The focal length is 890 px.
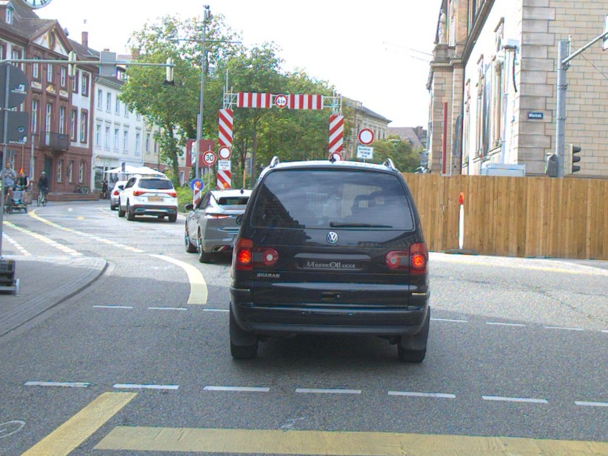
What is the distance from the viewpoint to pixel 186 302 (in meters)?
11.8

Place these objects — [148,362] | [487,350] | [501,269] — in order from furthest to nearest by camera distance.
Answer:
[501,269] → [487,350] → [148,362]

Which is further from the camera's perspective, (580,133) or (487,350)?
(580,133)

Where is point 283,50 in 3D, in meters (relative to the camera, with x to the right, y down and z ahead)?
(-1.34, -10.95, 57.05)

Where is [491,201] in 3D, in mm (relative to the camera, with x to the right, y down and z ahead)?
(4928, -658, 23114)

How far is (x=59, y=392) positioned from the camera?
671 cm

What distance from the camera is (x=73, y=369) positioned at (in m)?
7.52

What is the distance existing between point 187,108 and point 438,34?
17627 millimetres

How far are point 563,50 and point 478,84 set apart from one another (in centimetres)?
1784

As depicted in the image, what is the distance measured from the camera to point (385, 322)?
7.02m

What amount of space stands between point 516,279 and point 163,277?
6416 millimetres

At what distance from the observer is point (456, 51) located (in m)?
56.1

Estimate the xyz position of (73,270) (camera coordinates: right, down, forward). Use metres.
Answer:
(-3.97, 0.70, 15.46)

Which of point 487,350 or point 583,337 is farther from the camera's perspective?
point 583,337

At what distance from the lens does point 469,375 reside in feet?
24.4

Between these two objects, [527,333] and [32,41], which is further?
[32,41]

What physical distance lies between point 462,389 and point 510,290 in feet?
26.0

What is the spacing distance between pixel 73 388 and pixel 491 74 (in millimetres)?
32345

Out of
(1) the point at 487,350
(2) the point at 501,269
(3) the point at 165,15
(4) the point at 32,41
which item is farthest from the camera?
(4) the point at 32,41

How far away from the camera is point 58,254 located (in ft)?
65.8

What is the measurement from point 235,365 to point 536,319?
499cm

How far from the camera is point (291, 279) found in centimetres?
700

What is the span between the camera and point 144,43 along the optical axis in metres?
61.0
